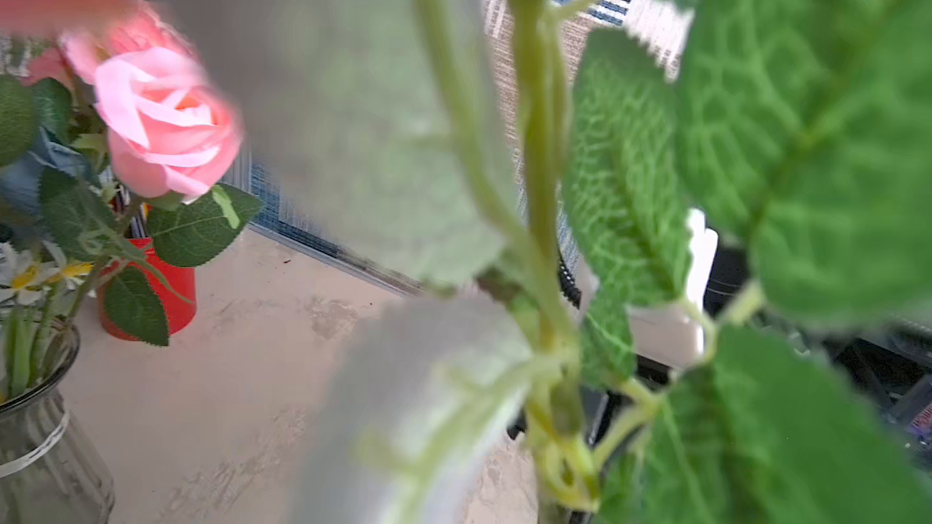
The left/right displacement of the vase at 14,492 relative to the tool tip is 35.3 cm left.
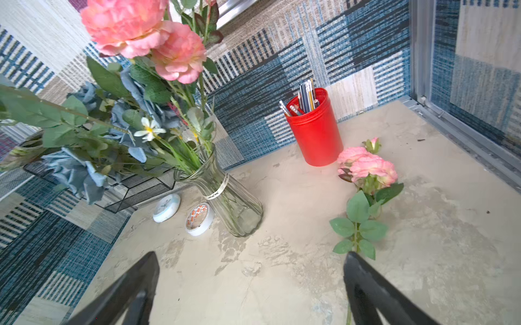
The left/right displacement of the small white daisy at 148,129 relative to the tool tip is 16.0 cm left.
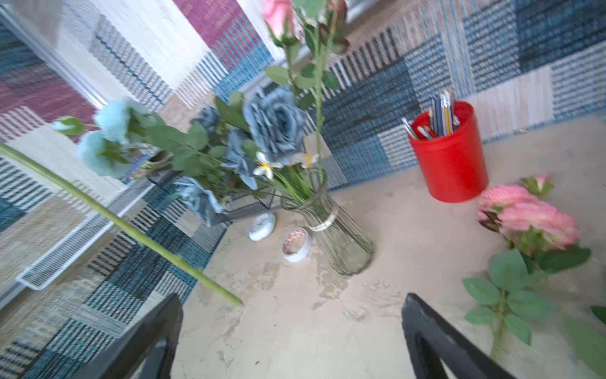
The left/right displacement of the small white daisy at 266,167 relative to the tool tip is 4.9 cm left.
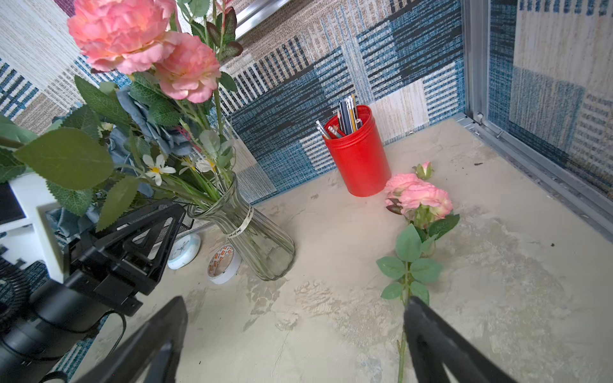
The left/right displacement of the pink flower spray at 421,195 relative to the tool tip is 18.8 cm right.
